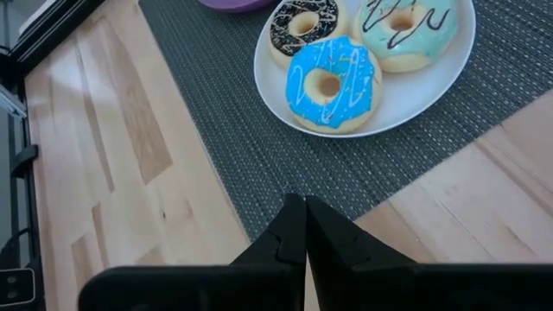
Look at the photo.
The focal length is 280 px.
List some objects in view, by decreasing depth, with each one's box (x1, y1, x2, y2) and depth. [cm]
1. dark gray woven placemat: [140, 0, 553, 238]; 28.3 cm
2. chocolate frosted donut: [270, 0, 347, 68]; 27.7 cm
3. white plate: [254, 0, 476, 138]; 23.3 cm
4. mint green frosted donut: [353, 0, 458, 72]; 22.5 cm
5. blue frosted donut: [286, 35, 381, 133]; 22.1 cm

